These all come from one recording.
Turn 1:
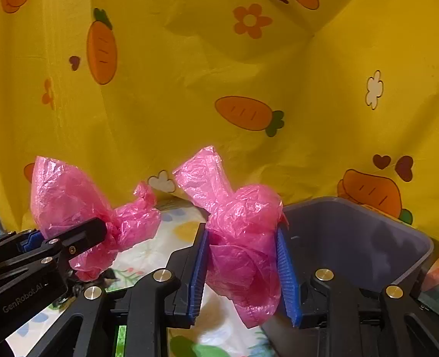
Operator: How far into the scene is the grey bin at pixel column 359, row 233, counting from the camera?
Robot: 13.2 inches
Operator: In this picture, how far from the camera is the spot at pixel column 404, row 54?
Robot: 9.9 inches
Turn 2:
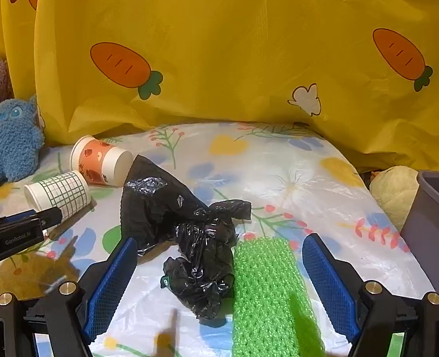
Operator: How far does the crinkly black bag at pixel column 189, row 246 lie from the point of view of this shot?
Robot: 8.1 inches
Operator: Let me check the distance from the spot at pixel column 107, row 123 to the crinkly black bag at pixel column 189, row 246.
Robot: 13.6 inches
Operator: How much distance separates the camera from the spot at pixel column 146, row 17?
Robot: 14.0 inches
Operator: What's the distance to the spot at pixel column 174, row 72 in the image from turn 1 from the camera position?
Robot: 20.0 inches
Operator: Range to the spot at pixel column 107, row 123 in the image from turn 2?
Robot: 17.1 inches
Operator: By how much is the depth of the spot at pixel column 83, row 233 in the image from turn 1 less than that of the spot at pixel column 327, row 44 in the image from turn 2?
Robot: 7.9 inches
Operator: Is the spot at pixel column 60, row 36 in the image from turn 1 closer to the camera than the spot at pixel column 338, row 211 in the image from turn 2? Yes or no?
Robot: no
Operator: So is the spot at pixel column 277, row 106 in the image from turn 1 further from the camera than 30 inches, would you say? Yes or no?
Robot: no
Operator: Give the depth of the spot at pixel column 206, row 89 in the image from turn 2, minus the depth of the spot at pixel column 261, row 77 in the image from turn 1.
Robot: -4.1 inches
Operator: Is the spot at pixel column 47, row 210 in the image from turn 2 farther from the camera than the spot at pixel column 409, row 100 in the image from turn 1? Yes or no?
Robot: no
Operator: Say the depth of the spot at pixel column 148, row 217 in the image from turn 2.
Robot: 8.3 inches
